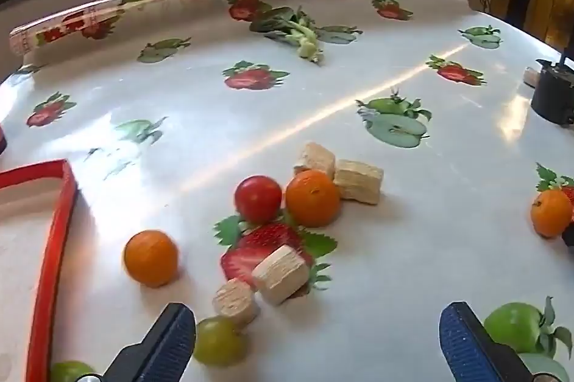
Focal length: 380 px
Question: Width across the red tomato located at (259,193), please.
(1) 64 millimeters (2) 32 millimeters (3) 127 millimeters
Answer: (2) 32 millimeters

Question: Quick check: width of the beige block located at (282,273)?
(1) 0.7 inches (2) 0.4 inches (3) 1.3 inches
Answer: (3) 1.3 inches

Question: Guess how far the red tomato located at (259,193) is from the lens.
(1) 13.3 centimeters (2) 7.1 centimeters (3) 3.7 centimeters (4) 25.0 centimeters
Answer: (4) 25.0 centimeters

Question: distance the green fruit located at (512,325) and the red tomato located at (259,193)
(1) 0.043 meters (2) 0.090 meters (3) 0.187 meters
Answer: (3) 0.187 meters

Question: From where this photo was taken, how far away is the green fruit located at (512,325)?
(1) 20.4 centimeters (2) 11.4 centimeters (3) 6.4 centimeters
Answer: (1) 20.4 centimeters

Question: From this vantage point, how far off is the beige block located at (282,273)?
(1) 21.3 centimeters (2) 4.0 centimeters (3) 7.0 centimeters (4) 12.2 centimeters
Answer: (1) 21.3 centimeters

